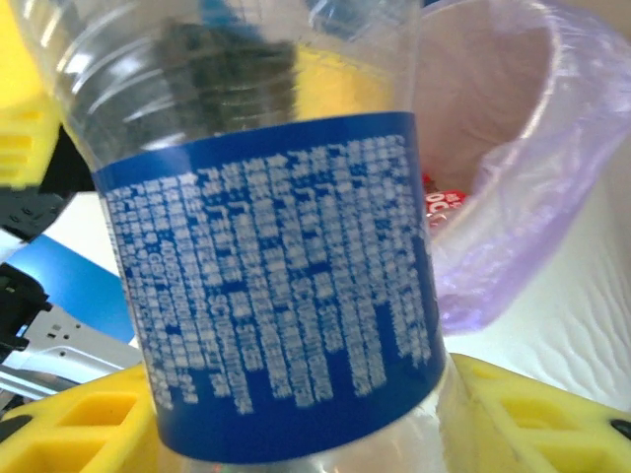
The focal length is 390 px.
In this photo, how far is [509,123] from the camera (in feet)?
0.970

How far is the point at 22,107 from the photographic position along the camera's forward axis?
0.078 metres

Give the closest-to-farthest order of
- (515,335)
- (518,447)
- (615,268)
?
(518,447) < (515,335) < (615,268)

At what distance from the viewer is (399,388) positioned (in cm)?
6.2

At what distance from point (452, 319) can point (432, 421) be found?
9.6 cm

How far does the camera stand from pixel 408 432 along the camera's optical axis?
65 mm

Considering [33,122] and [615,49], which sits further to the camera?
[615,49]

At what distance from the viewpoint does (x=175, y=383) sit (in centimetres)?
5.8

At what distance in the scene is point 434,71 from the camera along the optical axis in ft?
1.038

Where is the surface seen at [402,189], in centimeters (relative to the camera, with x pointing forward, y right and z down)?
(6.6, 1.5, -0.8)

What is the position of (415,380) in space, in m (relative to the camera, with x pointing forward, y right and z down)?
(0.064, 0.017, 0.024)

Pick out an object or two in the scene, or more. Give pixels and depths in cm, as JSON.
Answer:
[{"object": "pinkish-purple bag", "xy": [531, 197], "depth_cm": 14.1}]

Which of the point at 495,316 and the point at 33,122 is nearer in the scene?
the point at 33,122

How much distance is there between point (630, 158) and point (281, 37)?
24.5 cm

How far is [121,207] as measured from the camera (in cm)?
6.0

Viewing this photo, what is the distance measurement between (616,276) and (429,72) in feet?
0.668

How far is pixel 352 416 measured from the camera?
2.27 inches
